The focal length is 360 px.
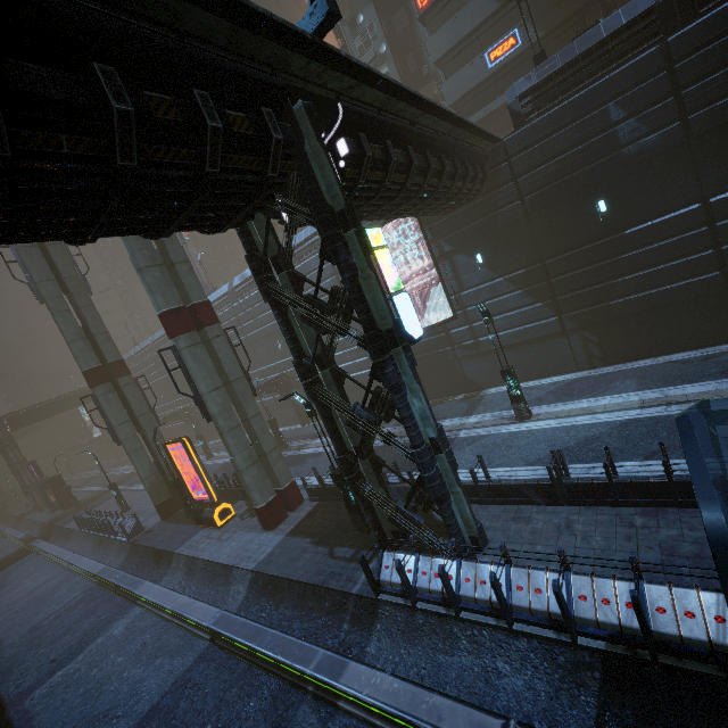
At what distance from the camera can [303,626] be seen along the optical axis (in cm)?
1110

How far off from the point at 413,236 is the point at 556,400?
38.1ft

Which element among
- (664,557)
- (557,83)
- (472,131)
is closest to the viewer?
(664,557)

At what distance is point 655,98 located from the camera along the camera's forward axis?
13.9 m

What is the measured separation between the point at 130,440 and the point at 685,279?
2949 centimetres

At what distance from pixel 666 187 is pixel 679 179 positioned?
0.45 m

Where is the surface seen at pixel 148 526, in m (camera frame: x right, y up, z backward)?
(-13.59, -10.22, -22.95)

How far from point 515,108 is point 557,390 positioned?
13.2 m

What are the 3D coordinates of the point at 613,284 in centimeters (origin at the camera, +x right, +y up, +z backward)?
(1139, 361, -1661)

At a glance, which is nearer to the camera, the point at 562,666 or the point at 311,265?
the point at 562,666

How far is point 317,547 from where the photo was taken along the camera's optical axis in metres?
13.2

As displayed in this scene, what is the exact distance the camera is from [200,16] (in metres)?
5.35

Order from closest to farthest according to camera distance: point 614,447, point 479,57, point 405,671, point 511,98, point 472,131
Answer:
1. point 405,671
2. point 614,447
3. point 472,131
4. point 511,98
5. point 479,57

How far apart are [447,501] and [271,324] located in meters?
24.0

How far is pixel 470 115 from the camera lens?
85.0ft

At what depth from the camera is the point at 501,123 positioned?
27312 millimetres

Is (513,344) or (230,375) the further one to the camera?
(513,344)

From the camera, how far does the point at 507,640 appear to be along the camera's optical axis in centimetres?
761

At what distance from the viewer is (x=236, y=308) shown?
3173cm

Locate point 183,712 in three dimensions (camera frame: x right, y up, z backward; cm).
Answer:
(-504, -974, -1017)

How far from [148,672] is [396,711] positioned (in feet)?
32.4

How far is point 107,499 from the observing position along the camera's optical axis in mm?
35031

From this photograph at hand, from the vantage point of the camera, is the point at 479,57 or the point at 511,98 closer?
the point at 511,98
